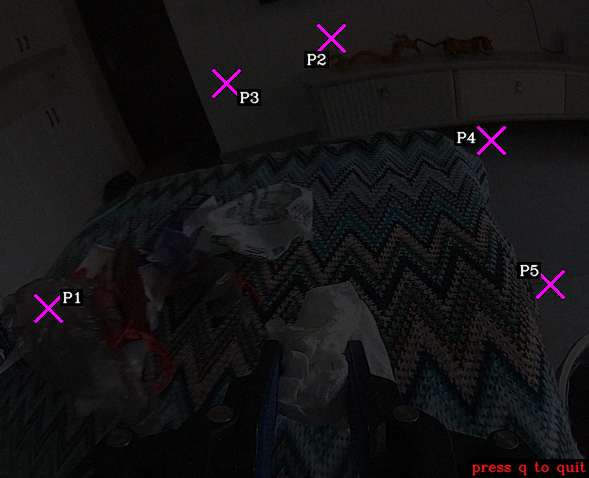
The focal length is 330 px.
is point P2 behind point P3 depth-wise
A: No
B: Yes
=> A: No
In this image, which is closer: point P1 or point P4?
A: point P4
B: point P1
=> B: point P1
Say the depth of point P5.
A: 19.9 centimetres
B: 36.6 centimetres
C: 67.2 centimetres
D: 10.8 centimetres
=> C: 67.2 centimetres
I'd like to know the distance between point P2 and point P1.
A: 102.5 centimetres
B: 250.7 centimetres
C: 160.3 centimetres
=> C: 160.3 centimetres
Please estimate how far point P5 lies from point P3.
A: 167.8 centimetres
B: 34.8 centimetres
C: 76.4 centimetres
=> A: 167.8 centimetres
